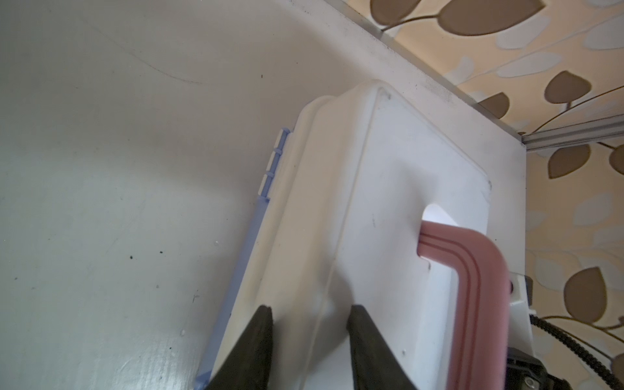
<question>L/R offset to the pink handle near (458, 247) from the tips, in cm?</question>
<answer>6.3 cm right</answer>
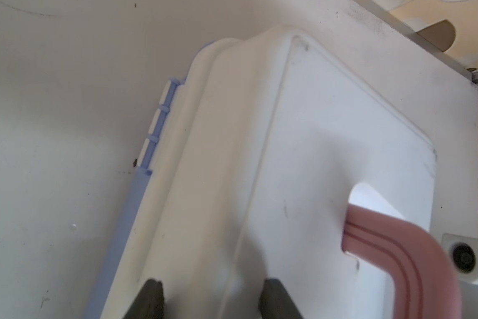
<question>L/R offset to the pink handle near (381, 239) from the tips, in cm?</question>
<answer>6.0 cm right</answer>
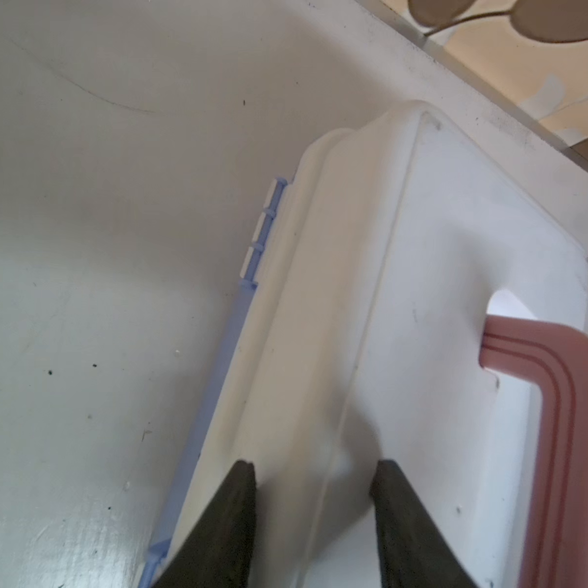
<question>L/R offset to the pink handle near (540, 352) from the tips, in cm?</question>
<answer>6.5 cm right</answer>
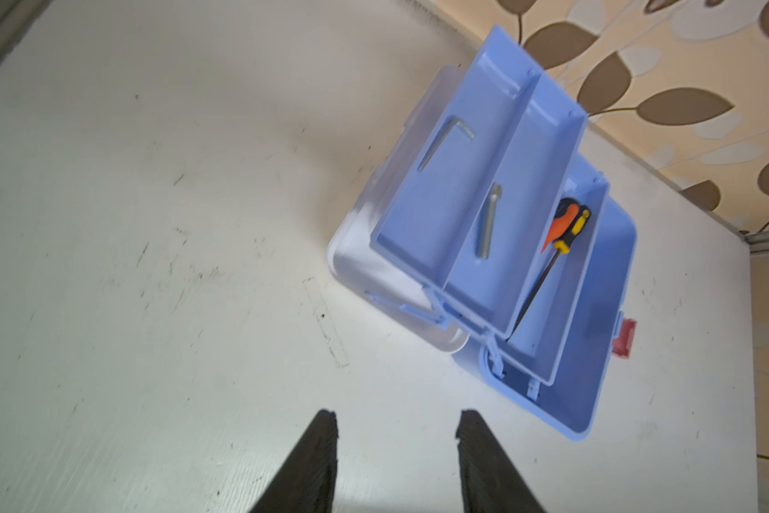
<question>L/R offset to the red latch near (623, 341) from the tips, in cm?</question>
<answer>27.5 cm right</answer>
